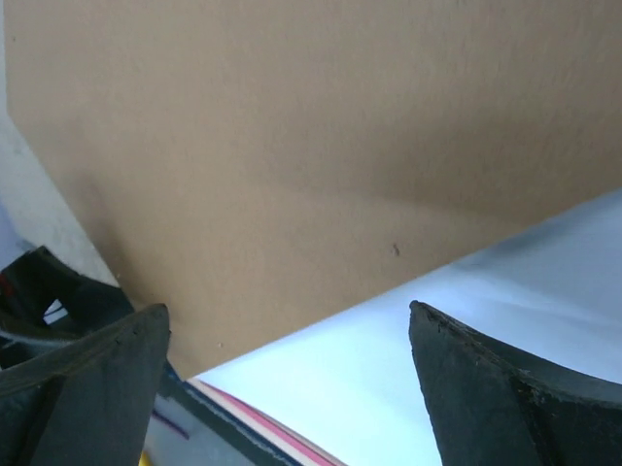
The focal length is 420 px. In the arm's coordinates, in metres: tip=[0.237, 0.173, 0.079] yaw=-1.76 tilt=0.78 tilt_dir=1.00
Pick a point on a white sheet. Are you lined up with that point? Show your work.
White sheet: at (578, 291)
Going straight down, the gripper lands at: (366, 256)
Offset right in the picture ≈ 0.073 m
Offset up in the picture ≈ 0.010 m (measured in the arm's xy plane; from this camera angle, the point appears below the landing spot)
Picture right, in the arm's axes = (cos(yaw), sin(yaw)) = (cos(-1.76), sin(-1.76)) = (-0.188, -0.982)
Picture up, in the arm's axes = (-sin(yaw), cos(yaw)) = (0.982, -0.188)
Move = offset right × picture right + offset up × picture up = 0.073 × (-0.188, -0.982) + 0.010 × (0.982, -0.188) = (-0.004, -0.074) m
New position = tip + move = (0.237, 0.173) + (-0.004, -0.074) = (0.233, 0.099) m
Distance to move = √((-0.004)² + (-0.074)²) = 0.074 m
Lined up (within 0.02 m)? 0.074 ≥ 0.02, so no
